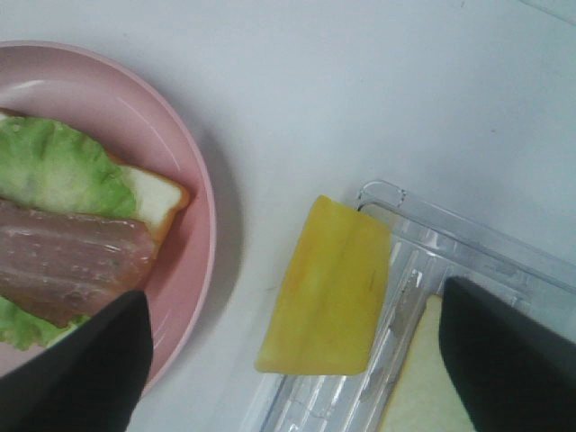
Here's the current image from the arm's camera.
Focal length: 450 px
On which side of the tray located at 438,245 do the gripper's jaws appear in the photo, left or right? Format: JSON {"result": "left"}
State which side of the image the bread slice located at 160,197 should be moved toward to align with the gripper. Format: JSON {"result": "right"}
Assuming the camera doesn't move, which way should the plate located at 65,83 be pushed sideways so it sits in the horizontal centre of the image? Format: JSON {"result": "right"}
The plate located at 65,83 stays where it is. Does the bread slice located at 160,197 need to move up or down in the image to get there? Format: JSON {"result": "up"}
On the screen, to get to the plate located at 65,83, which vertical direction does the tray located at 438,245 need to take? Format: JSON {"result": "up"}
